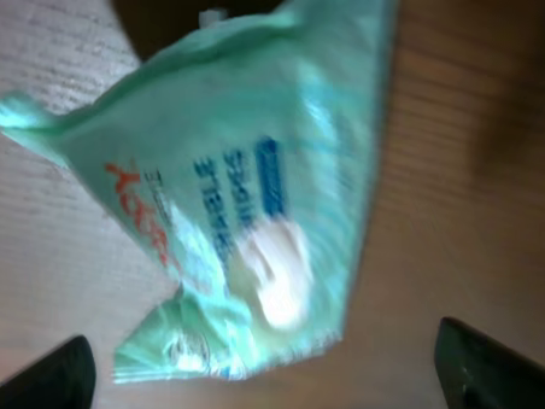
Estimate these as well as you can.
offset from gripper axis to the green packet seen at 230,206:
Left: 0.004 m, up: 0.041 m
